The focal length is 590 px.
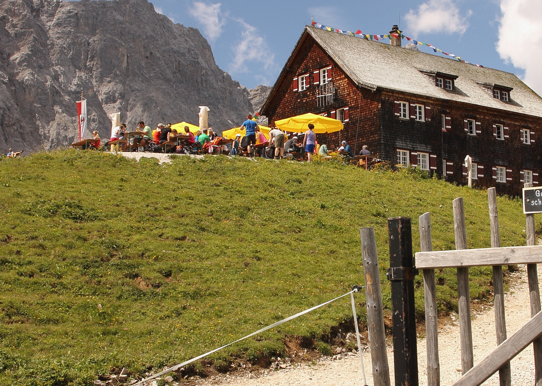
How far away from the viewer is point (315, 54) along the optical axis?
42483mm

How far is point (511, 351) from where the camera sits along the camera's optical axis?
17.8 feet

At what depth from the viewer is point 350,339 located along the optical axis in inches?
561

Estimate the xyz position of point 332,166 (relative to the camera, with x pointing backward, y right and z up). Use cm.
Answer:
(-2963, 310, 134)

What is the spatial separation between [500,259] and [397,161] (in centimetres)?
3354

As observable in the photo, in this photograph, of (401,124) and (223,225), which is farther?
(401,124)

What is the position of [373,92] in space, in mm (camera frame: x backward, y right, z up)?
(-37952, 6574, 6444)

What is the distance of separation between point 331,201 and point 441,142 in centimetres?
1982

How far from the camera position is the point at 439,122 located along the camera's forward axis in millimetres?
40611

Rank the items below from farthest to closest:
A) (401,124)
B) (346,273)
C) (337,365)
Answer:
(401,124), (346,273), (337,365)

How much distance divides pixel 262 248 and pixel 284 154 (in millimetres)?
13895

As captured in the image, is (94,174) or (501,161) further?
(501,161)

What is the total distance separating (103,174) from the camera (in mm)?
23187

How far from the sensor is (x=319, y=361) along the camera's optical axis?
43.0ft

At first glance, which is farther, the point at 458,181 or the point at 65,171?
the point at 458,181

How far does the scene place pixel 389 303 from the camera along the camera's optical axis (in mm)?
13461

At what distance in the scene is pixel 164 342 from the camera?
12.9m

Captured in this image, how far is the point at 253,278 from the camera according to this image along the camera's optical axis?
16.5 m

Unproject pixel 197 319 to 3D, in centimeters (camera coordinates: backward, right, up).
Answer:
(-1402, -174, -301)

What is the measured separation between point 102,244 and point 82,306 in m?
3.24

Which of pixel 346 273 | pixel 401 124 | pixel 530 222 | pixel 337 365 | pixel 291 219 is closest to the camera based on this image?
pixel 530 222

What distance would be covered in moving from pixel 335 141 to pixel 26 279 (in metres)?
28.8

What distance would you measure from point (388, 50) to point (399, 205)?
2417cm
